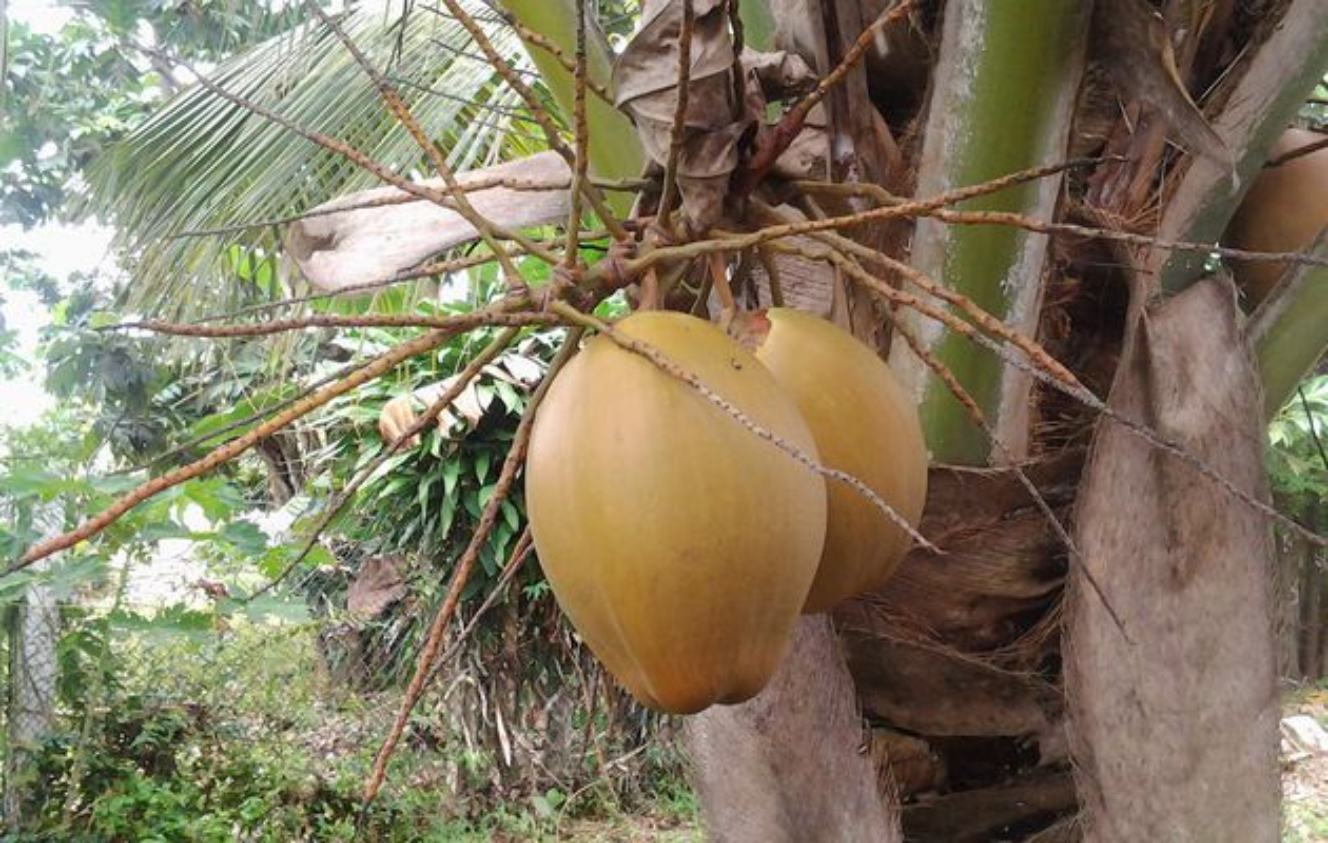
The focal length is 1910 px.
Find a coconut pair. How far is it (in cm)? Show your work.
Position in the image: (715, 494)
Endpoints: (576, 629), (867, 350)
Apparent span = √((867 − 576)² + (629 − 350)²) = 403 px
Real span ≈ 29.0 cm
Distance = focal length × real span / apparent span = 1910 × 29.0 / 403 = 137.4 cm
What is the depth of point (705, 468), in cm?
133.3
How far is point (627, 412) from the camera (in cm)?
135.8
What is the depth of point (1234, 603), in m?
1.99
